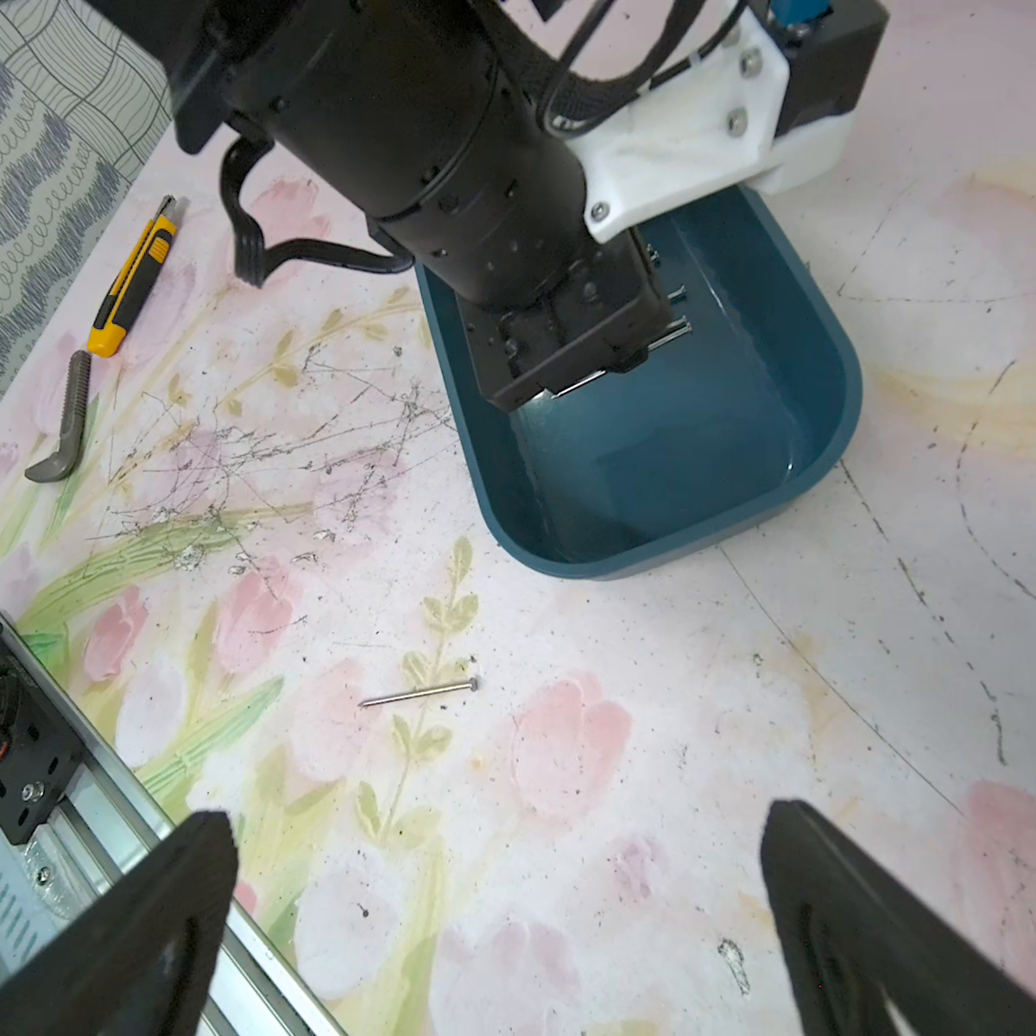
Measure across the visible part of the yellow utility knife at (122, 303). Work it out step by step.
Actual size ≈ 13.5 cm
Edges: (95, 353), (170, 219)
Size in pixels = √((170 − 95)² + (353 − 219)²) = 154 px
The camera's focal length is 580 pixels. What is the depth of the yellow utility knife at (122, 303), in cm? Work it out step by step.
Distance from the camera = focal length × actual size / size in pixels = 580 × 13.5 / 154 = 50.8 cm
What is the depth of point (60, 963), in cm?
6.4
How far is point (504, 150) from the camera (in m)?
0.16
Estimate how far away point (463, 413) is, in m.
0.29
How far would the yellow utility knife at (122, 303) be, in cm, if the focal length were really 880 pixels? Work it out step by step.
Distance from the camera = focal length × actual size / size in pixels = 880 × 13.5 / 154 = 77.1 cm
